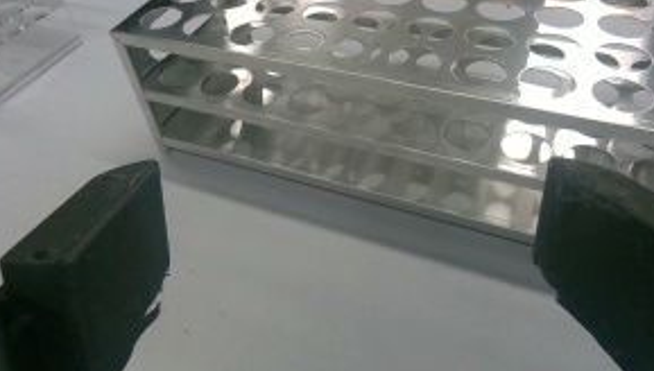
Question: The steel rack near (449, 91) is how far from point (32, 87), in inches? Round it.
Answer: 11in or so.

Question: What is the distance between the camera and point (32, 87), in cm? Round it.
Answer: I'd estimate 32cm.

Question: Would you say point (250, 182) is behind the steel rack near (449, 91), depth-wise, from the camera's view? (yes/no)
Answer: Yes.

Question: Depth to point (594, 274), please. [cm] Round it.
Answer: That's 8cm.

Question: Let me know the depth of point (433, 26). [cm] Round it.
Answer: 20cm or so.

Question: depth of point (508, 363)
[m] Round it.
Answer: I'd say 0.18m.

